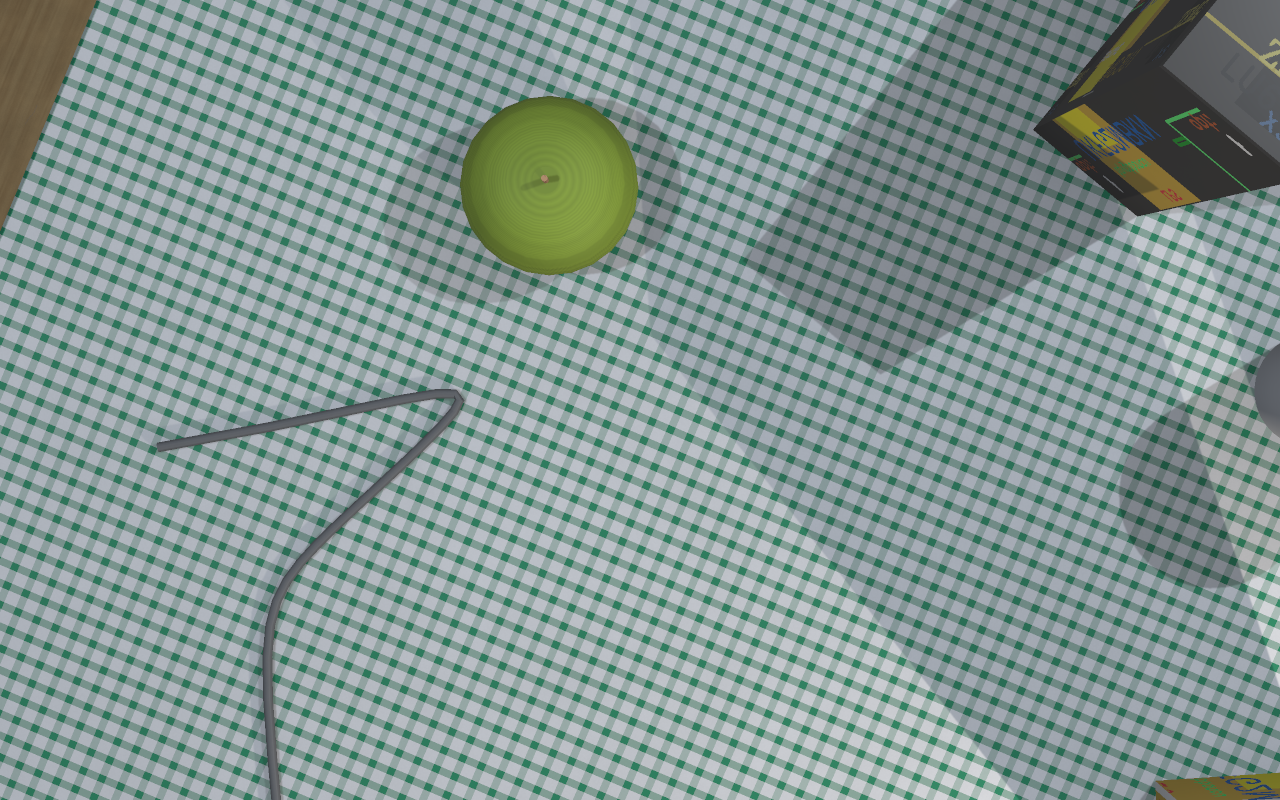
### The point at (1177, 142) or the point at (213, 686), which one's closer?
That would be the point at (1177, 142).

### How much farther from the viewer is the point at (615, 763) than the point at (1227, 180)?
The gap is 15.6 cm.

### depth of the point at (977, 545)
Looks like 84.1 cm.

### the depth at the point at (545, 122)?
About 77.4 cm from the camera.

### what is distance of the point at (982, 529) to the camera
It's 84.1 cm away.

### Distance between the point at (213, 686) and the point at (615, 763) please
17.7 cm

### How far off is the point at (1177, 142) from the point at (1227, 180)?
It's about 2.2 cm.

